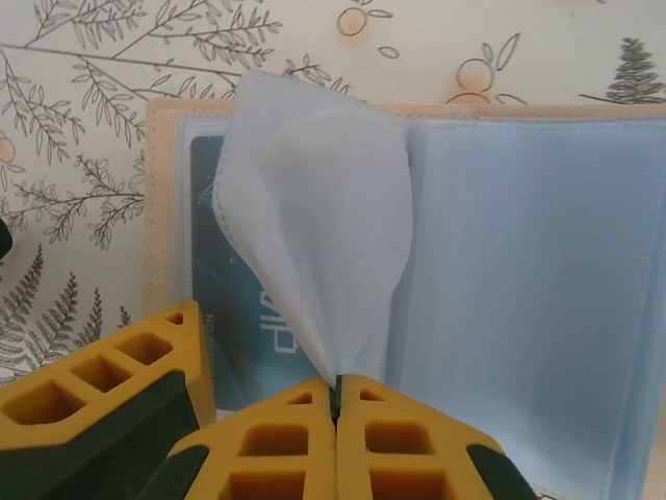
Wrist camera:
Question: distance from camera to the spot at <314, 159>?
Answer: ~3.5 in

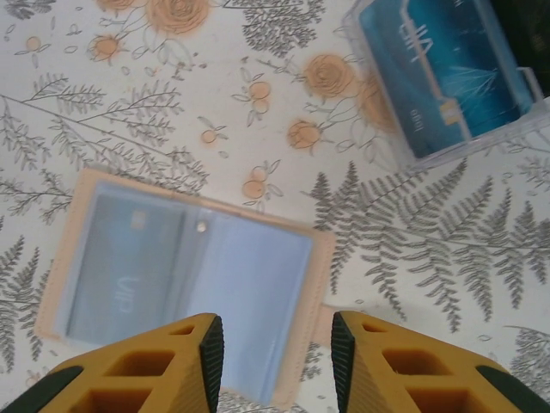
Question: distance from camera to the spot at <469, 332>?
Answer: ~7.6 in

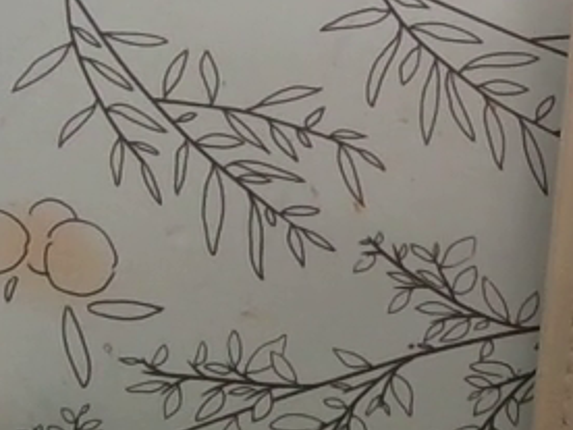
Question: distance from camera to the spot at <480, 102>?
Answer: ~4.0 in

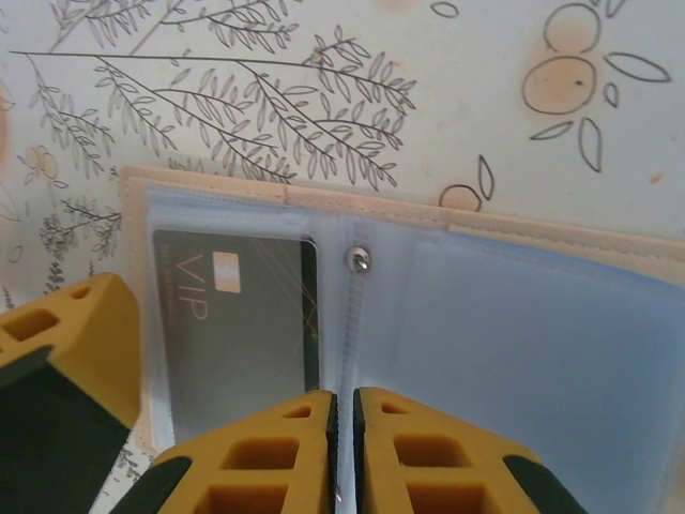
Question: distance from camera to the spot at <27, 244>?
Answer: ~6.9 in

